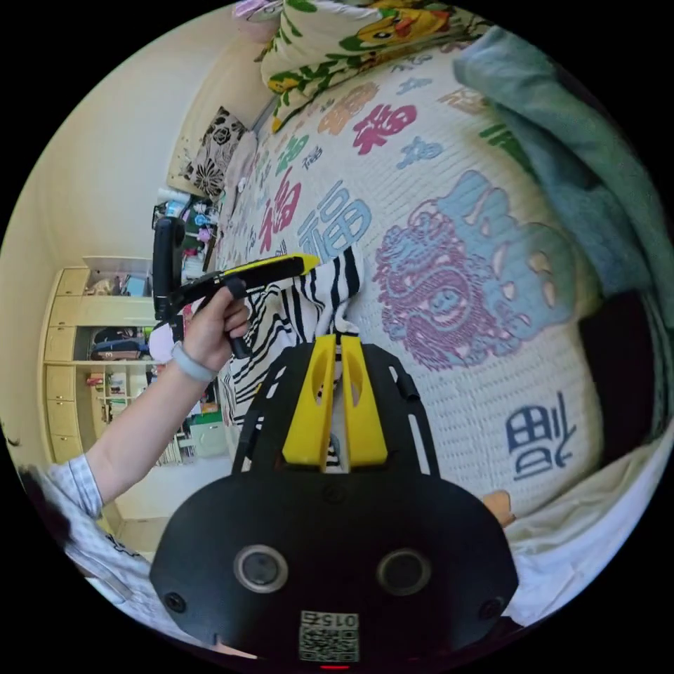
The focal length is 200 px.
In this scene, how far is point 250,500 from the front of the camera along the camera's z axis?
0.041 meters

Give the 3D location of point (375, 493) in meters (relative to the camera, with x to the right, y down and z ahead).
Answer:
(0.011, 0.042, 0.044)

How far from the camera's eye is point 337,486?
0.046m

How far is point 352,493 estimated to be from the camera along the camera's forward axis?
1.73 inches

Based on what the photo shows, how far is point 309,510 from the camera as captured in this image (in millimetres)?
40

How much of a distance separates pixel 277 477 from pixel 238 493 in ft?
0.042

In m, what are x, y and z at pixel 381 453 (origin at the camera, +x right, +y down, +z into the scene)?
(0.016, 0.037, 0.059)

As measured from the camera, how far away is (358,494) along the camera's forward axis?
0.044m

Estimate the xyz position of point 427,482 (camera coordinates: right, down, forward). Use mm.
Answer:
(27, 41, 45)

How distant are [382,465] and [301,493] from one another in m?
0.029

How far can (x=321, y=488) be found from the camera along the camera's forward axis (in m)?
0.045

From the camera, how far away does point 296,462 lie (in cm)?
5.7

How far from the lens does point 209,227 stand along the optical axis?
1292 mm

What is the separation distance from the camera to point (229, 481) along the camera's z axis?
1.78 inches
